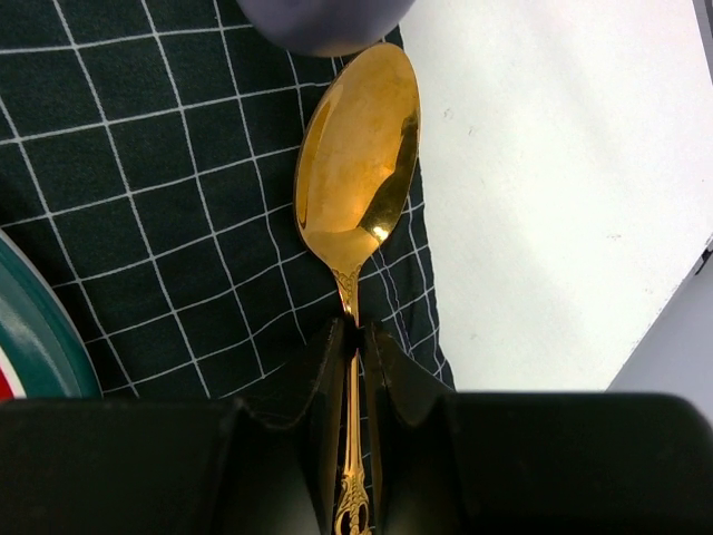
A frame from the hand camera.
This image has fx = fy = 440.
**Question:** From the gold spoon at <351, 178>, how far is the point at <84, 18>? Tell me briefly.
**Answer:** About 2.9 in.

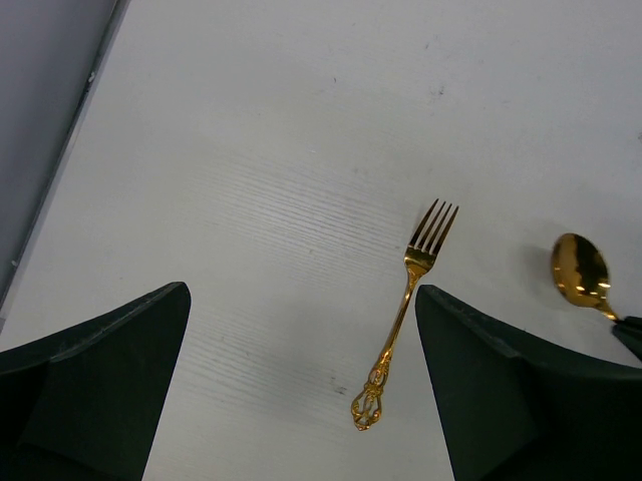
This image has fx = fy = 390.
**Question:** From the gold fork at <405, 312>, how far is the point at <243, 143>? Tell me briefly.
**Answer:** About 8.0 in.

